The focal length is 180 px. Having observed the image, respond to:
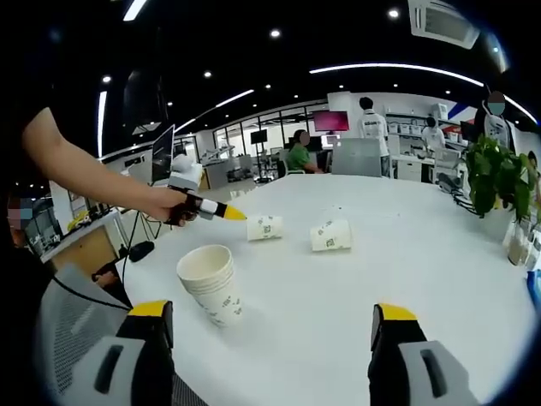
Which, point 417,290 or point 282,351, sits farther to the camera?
point 417,290

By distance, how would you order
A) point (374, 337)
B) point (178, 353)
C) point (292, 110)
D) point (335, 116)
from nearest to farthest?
point (374, 337) → point (178, 353) → point (335, 116) → point (292, 110)

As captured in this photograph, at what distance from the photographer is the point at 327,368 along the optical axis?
12.9cm

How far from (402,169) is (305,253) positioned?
269.0cm

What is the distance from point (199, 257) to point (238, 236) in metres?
0.255

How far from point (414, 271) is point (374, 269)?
0.283 ft

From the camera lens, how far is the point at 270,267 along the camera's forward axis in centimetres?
33.4

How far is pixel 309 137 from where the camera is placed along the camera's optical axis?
2.592 m

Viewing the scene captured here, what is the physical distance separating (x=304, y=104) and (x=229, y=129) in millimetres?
2553

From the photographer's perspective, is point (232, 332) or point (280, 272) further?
point (280, 272)

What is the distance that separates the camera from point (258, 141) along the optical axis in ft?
15.092

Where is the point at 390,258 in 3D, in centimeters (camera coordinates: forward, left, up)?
(29.1, -24.2, -10.6)

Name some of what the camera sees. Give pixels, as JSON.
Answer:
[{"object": "grey mesh chair", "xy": [65, 314]}]

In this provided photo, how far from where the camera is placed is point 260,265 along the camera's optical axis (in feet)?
1.140

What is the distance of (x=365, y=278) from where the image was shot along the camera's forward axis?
259mm

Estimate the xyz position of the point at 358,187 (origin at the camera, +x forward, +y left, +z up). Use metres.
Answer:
(0.801, -0.424, 0.083)

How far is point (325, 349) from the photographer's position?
0.508 feet

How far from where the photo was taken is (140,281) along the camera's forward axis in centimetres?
31.8
